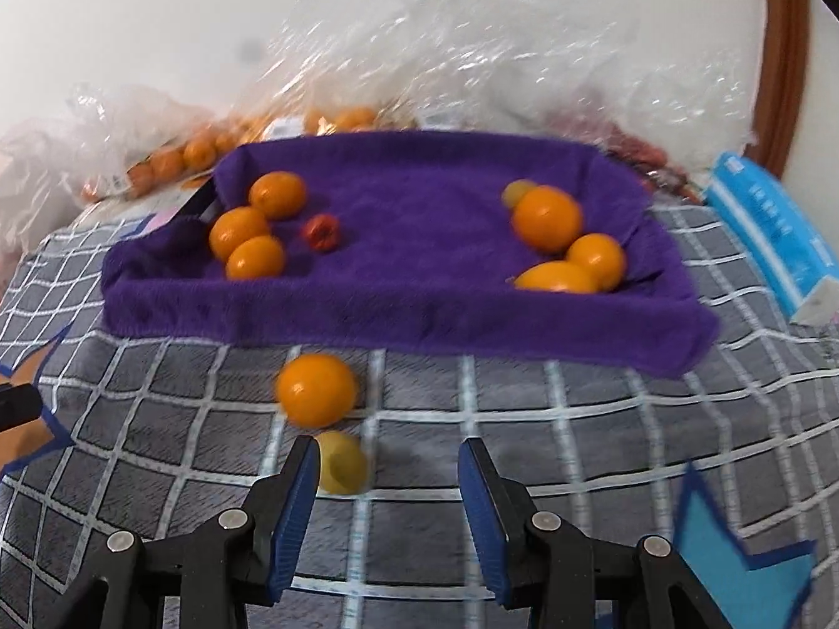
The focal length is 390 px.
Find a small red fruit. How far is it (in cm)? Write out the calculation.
Position in the image: (322, 232)
Endpoints: (309, 246), (337, 219)
Size in pixels = sqrt((337 - 309)^2 + (246 - 219)^2) = 39 px
True size: about 2.4 cm
Depth = focal length * true size / size in pixels = 390 * 2.4 / 39 = 24.0 cm
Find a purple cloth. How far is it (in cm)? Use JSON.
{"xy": [412, 298], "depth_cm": 16.6}
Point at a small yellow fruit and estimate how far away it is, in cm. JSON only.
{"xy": [342, 462], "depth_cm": 13.9}
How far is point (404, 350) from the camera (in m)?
0.184
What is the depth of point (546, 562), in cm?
6.2
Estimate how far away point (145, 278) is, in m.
0.201
